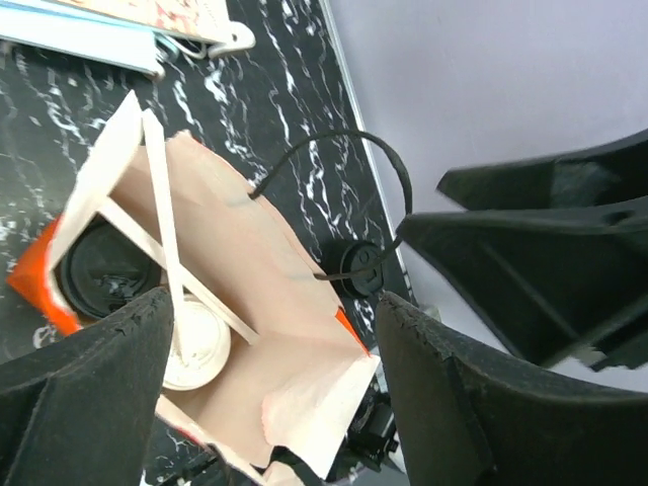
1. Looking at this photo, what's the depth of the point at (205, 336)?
39.9cm
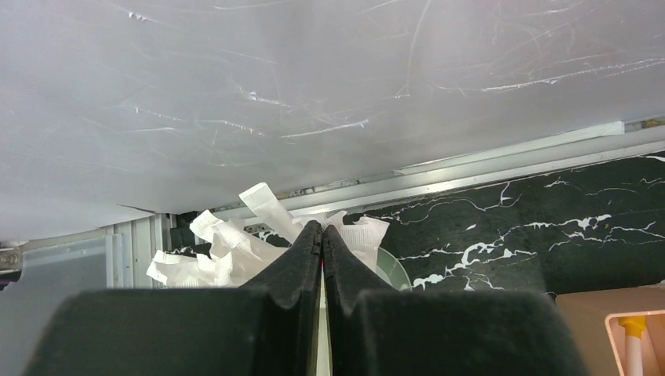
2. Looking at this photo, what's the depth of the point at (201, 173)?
27.9cm
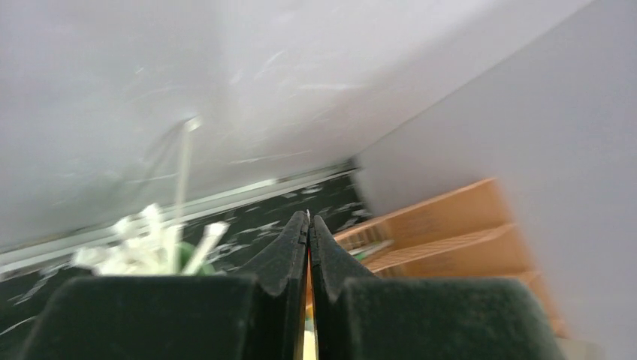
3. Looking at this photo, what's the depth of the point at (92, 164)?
29.0cm
